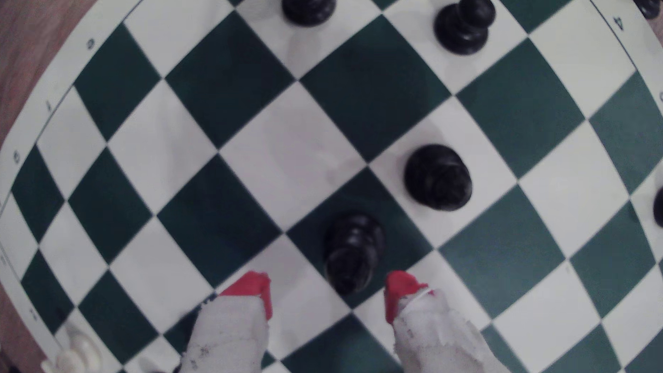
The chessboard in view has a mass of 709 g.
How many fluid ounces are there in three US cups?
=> There are 24 US fluid ounces in three US cups.
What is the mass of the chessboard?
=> The chessboard has a mass of 709 g.
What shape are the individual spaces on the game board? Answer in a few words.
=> Squares
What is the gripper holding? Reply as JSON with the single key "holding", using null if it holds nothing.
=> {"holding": null}
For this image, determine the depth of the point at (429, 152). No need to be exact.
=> roughly 14 cm
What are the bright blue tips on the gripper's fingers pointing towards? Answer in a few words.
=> The tips are red, not blue
